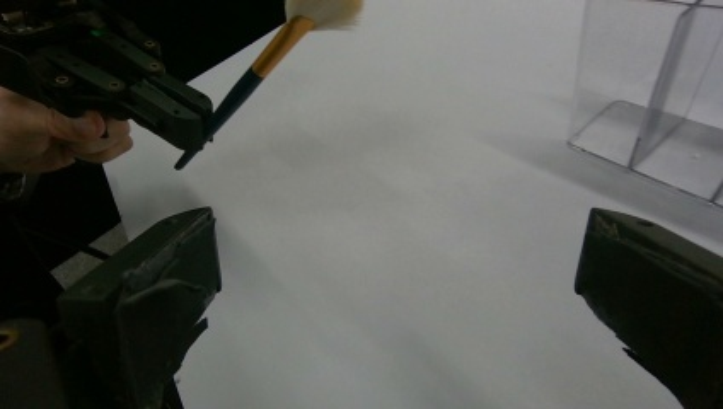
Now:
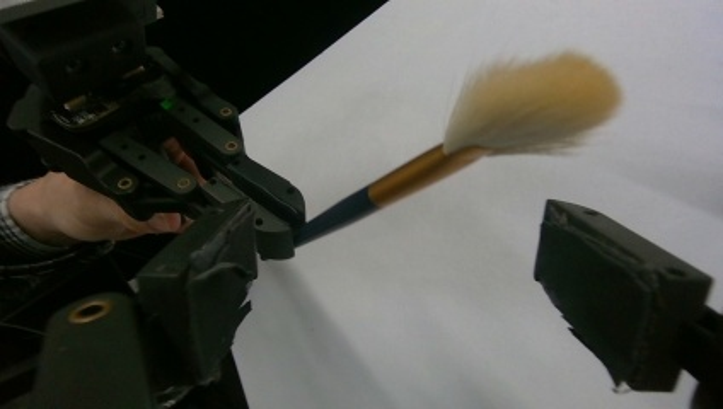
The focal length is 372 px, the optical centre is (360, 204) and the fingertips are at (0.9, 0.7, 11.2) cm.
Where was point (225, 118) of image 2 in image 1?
[149, 48]
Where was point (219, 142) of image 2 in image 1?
[143, 62]
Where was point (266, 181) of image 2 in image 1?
[182, 89]
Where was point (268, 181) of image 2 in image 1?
[183, 89]
